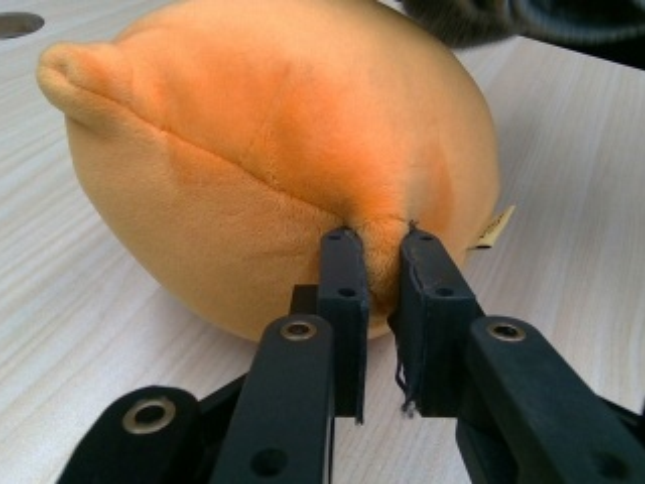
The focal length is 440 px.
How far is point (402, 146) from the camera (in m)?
0.100
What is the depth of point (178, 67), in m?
0.092
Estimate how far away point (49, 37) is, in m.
0.316
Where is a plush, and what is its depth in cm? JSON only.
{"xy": [277, 119], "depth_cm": 10.7}
